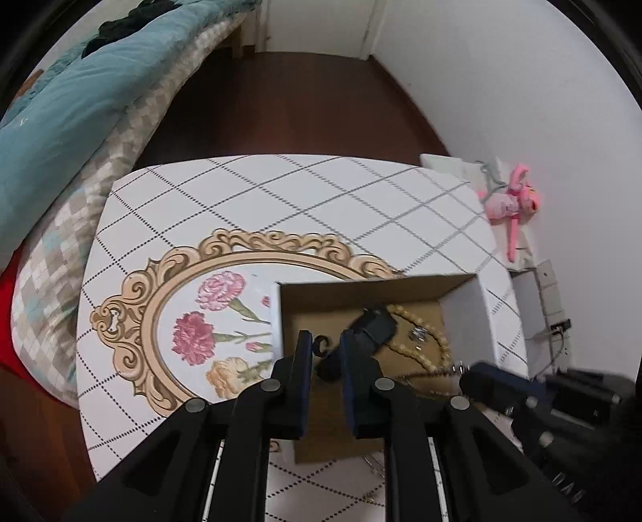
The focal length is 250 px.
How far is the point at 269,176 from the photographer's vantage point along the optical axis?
0.272 m

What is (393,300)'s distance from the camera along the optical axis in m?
0.220

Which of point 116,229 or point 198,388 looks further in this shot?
point 116,229

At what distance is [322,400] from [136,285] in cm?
21.4

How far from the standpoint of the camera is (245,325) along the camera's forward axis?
0.682 feet

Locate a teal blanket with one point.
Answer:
(60,100)

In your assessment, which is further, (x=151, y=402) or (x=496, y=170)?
(x=496, y=170)

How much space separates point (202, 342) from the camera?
0.195m

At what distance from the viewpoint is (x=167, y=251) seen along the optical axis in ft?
0.716

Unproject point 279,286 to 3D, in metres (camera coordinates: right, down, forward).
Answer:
(-0.028, 0.009, 0.158)

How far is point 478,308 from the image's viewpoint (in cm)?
18.7

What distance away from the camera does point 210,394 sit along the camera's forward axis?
179 mm

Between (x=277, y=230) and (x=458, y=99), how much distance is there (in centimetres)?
112.6

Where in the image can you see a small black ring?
[319, 345]

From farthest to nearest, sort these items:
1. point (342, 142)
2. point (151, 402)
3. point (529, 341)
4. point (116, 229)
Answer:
point (342, 142)
point (529, 341)
point (116, 229)
point (151, 402)

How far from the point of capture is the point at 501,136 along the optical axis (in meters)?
0.623

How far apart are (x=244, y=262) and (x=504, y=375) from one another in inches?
9.02

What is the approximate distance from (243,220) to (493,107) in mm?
1007

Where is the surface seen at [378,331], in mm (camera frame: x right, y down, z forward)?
(41, 43, 174)
